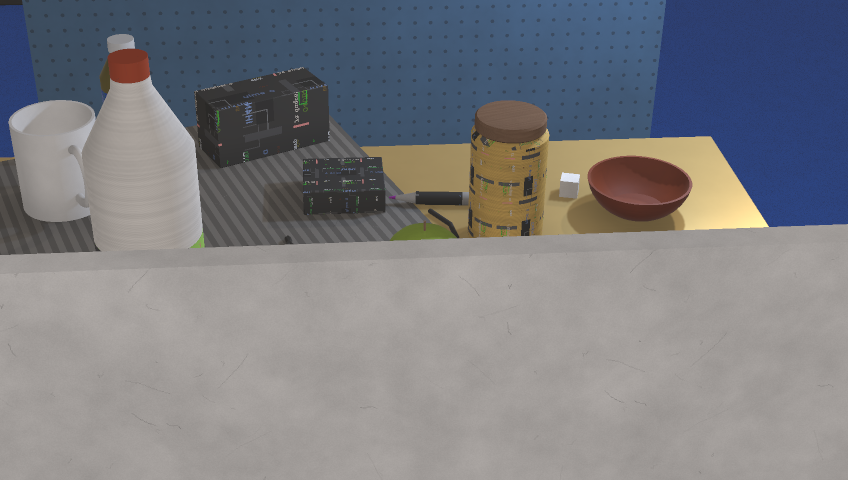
Please give distance of the bowl at (639, 187) from the jar at (507, 170). Measure in cm. -> 23
Tell me the distance from the camera to the jar at (507, 170). Measure in cm. -> 124
Camera-wise, the mug at (52, 158) or pixel (391, 310), which is closer? -> pixel (391, 310)
How much distance separates the camera from the bowl at (639, 187) (cm)? -> 141
What distance separates pixel (270, 152) from the camera (cm)? -> 148
Would the box at (262, 116) be farther from the viewpoint than pixel (193, 194)? Write 1 for yes and 0 for no. -> 1
Can you tell if pixel (148, 113) is closer to the camera than pixel (497, 194)? Write 1 for yes and 0 for no. -> 1
What's the depth to pixel (477, 200) (cm)? -> 128
